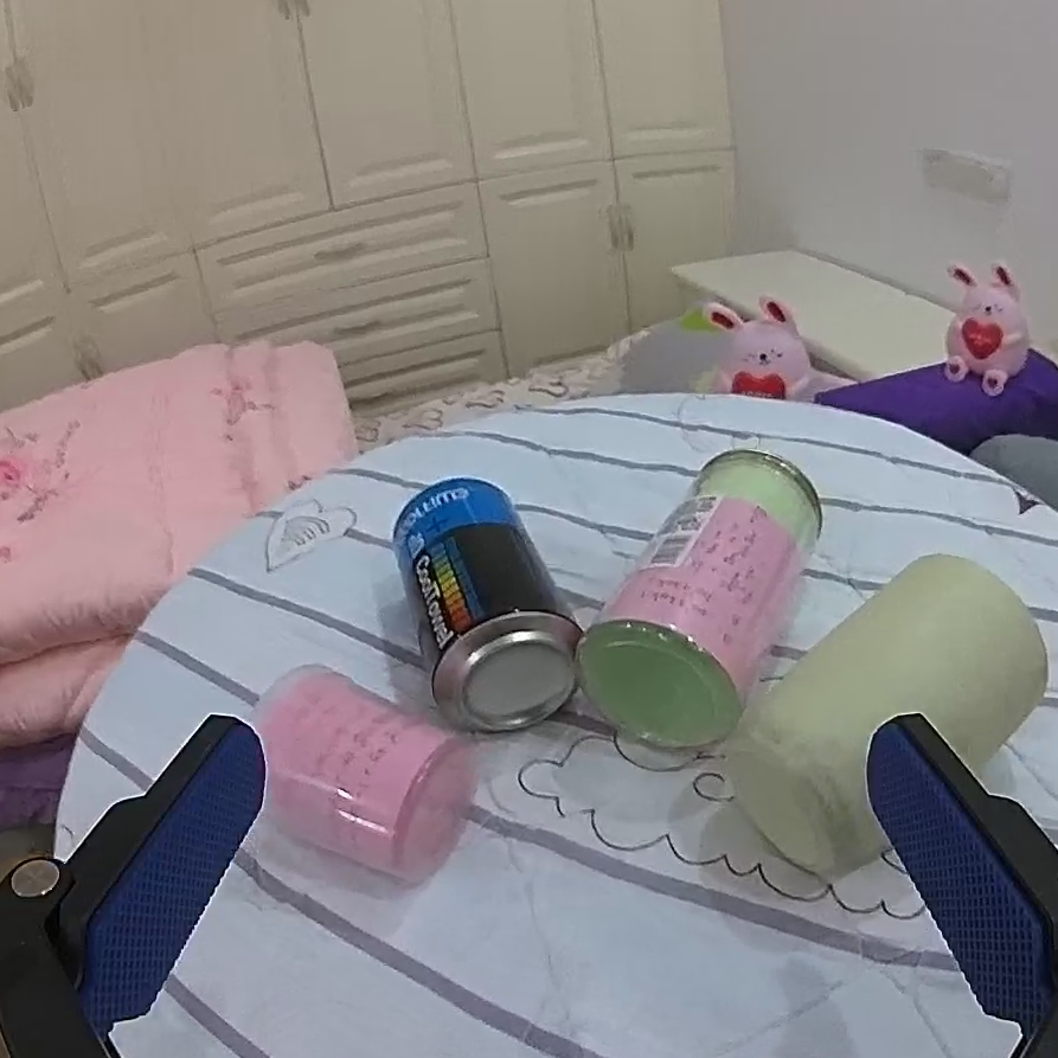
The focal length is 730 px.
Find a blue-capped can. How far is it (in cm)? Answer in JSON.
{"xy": [501, 637], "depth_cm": 27.3}
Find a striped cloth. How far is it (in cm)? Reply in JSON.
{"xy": [620, 1044], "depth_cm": 17.7}
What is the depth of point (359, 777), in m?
0.222
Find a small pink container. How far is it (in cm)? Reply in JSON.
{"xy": [370, 781], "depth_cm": 22.1}
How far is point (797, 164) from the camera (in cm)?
172.4
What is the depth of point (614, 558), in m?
0.390
